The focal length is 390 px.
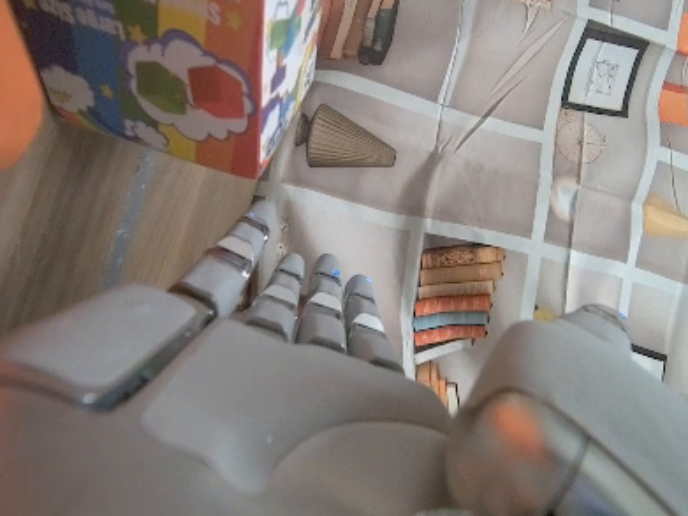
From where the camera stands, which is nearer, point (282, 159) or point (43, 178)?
point (43, 178)

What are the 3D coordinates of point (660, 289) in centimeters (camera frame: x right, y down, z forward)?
(44.1, 4.1, 52.3)

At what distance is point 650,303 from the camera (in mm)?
521

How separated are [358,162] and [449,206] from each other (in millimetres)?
134

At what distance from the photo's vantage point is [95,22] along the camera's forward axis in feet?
0.430

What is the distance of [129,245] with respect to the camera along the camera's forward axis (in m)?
0.251

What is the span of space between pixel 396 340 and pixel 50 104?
42.7cm

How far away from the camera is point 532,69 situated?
1.746 feet

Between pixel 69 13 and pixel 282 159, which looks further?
pixel 282 159

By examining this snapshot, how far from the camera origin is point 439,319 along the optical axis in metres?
0.528

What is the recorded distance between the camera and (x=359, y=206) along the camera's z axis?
52.3cm

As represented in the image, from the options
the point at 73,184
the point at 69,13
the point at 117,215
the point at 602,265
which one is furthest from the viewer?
the point at 602,265

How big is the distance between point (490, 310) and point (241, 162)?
16.99 inches

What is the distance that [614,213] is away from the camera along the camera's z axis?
510 mm

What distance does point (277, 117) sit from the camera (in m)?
0.162

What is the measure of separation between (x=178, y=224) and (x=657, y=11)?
68.7cm

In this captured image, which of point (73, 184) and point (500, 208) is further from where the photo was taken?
point (500, 208)

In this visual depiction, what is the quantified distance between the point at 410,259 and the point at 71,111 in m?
0.417

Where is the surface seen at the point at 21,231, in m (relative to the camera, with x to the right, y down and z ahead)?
(-0.132, -0.010, 0.168)

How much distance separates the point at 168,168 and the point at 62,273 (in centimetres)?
9.7

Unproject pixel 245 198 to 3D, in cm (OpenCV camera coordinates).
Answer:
(-11.6, -6.6, 47.2)

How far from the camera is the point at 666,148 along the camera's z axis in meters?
0.518

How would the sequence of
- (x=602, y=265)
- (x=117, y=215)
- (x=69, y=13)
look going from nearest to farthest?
(x=69, y=13) < (x=117, y=215) < (x=602, y=265)
